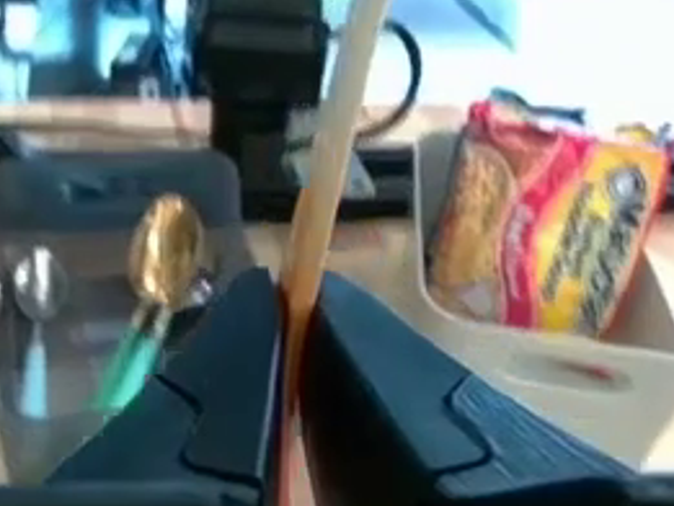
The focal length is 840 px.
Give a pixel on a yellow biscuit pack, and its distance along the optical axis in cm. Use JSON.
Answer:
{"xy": [543, 212], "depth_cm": 47.6}

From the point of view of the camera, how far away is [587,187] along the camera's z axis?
0.467 m

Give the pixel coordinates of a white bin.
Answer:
(615, 334)

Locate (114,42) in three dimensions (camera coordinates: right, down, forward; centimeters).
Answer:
(-67.6, -63.8, 244.9)

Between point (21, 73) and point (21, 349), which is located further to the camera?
point (21, 73)

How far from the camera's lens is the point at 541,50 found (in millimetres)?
3231

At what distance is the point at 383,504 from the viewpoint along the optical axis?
0.078 metres

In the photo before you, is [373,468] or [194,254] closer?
[373,468]

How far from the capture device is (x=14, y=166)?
1.463ft

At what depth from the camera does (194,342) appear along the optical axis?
8.6 centimetres

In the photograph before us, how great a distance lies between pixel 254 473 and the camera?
0.199 ft

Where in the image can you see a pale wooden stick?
[355, 24]

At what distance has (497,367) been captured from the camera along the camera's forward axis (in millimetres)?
401

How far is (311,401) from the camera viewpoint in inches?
3.79

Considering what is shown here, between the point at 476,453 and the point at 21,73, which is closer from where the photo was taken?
the point at 476,453

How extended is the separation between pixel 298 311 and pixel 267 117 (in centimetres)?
44.7

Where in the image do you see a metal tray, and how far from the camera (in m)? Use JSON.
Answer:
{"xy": [78, 295], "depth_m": 0.479}

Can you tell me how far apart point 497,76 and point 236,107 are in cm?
256.4

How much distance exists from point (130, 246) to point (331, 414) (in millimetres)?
404

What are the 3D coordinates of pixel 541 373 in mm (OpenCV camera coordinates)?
(90, 53, 401)

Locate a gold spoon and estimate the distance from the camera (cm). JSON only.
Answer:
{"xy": [163, 254], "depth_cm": 45.6}

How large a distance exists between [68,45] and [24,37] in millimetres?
177
